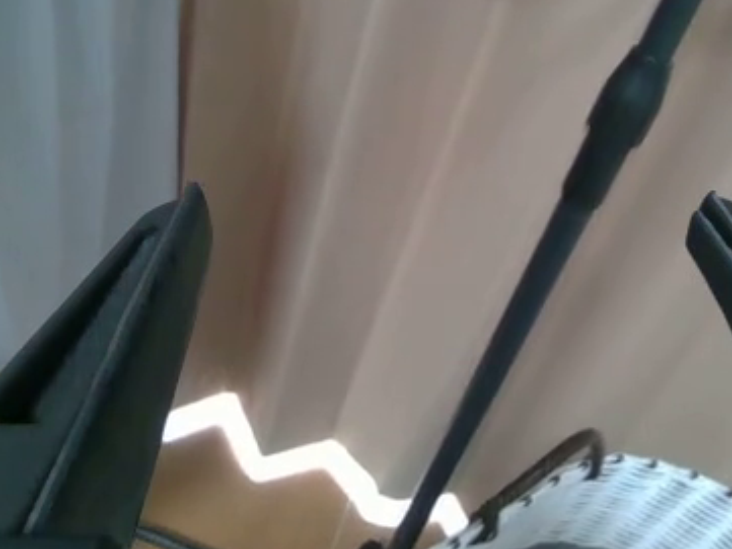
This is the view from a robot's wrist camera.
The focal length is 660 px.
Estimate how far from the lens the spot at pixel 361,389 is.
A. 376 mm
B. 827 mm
B
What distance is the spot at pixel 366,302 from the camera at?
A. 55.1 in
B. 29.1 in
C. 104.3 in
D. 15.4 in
B
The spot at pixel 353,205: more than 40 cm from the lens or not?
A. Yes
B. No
A
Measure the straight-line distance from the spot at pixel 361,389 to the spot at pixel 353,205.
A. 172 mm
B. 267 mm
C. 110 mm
B
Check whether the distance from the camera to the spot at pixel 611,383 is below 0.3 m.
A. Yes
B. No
B
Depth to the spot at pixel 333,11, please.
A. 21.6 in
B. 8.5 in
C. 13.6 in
A
